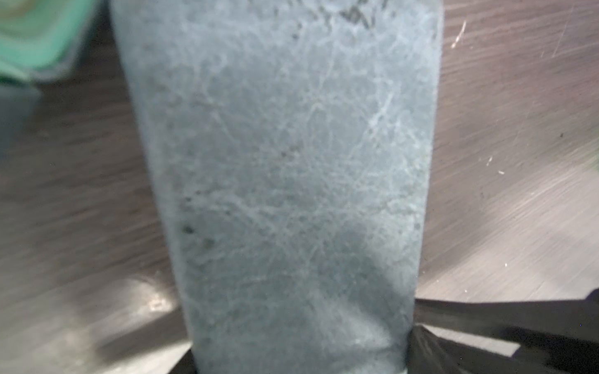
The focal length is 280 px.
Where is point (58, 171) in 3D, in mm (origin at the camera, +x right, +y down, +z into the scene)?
(-59, -3, 69)

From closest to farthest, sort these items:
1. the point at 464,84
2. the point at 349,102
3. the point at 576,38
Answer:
the point at 349,102, the point at 464,84, the point at 576,38

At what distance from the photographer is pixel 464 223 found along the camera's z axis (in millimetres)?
161

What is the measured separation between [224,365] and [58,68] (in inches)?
2.97

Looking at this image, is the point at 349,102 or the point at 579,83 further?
the point at 579,83

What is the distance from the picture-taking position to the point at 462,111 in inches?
5.29

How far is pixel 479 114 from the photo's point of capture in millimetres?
141

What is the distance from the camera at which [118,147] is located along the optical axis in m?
0.074

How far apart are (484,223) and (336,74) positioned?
6.33 inches

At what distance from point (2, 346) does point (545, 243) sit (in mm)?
328

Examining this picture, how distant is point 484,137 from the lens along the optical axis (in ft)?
0.486

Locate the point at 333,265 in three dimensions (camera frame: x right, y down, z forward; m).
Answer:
(0.008, 0.018, 0.068)

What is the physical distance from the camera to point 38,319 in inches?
2.93

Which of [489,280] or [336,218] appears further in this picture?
[489,280]

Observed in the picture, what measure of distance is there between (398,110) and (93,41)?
0.073 meters

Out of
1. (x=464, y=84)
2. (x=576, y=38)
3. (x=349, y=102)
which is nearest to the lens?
(x=349, y=102)

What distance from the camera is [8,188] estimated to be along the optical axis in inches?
2.58

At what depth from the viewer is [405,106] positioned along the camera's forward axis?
67 millimetres

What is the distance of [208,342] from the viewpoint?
6.5 centimetres

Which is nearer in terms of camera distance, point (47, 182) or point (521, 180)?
point (47, 182)

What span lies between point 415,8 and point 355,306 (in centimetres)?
6.9

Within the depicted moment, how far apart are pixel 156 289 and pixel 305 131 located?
0.220 feet

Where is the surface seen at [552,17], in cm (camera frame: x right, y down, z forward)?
(13.7, -8.6, 15.0)
